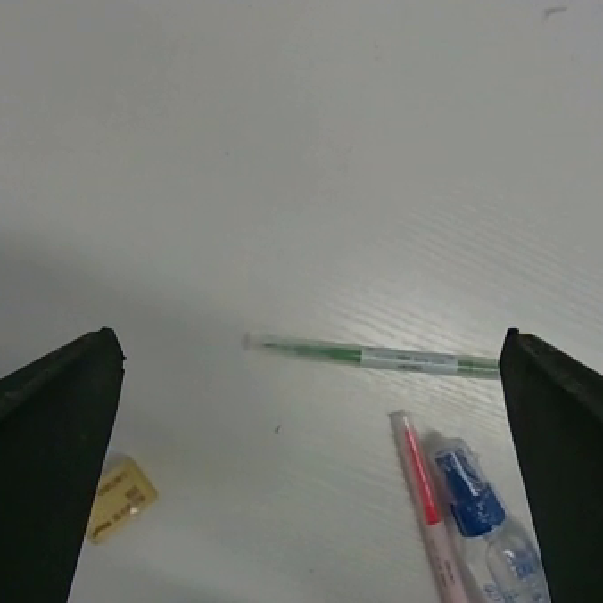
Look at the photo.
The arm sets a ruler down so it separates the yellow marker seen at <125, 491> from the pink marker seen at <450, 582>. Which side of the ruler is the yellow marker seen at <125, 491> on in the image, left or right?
left
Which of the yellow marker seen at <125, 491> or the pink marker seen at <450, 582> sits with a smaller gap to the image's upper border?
the yellow marker
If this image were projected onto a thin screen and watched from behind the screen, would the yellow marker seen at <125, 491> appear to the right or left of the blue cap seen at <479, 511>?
right
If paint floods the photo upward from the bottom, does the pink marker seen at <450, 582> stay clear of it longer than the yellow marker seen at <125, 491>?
no
